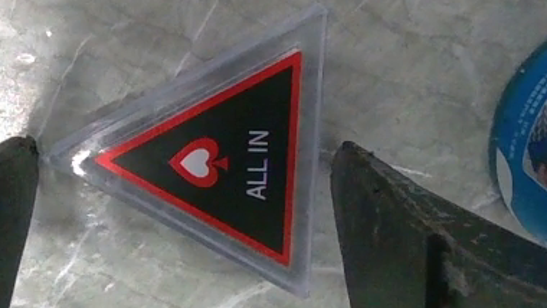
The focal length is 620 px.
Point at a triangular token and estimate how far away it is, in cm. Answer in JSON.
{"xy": [200, 151], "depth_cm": 14.4}
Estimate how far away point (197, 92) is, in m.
0.15
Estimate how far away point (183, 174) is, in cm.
14.5
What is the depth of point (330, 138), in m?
0.15
